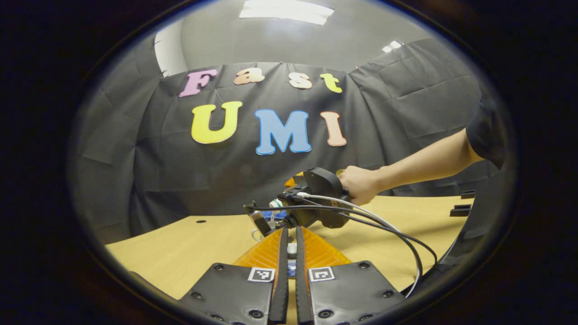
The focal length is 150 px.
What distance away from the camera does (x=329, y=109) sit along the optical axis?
1044 millimetres

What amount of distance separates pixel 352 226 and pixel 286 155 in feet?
2.053

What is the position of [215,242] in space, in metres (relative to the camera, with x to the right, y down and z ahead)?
(-0.258, 0.292, 0.373)

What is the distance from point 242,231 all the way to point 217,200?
38.8 centimetres

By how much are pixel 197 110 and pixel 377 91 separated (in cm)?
138.1

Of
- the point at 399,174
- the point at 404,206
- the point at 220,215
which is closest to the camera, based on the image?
the point at 399,174

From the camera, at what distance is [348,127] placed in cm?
106.6

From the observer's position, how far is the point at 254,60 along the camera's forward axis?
1027 mm

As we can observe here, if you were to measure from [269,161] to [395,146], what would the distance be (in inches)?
33.89

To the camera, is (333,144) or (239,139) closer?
(239,139)

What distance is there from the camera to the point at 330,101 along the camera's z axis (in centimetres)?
105.9

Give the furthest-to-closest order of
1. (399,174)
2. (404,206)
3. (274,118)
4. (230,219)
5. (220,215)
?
(274,118) → (220,215) → (230,219) → (404,206) → (399,174)

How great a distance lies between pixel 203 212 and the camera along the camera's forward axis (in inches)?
29.89

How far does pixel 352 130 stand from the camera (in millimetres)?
1050

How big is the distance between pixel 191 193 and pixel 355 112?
55.24 inches

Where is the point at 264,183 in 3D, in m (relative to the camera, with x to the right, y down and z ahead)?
(-0.170, 0.122, 0.865)

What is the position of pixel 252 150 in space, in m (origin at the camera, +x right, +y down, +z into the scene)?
(-0.247, -0.105, 0.867)

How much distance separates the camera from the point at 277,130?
0.917 meters

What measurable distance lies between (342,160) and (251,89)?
908mm

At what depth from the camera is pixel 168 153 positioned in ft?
2.315

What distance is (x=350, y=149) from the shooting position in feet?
3.389

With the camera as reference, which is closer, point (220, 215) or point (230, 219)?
point (230, 219)

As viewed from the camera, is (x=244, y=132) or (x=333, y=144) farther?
(x=333, y=144)
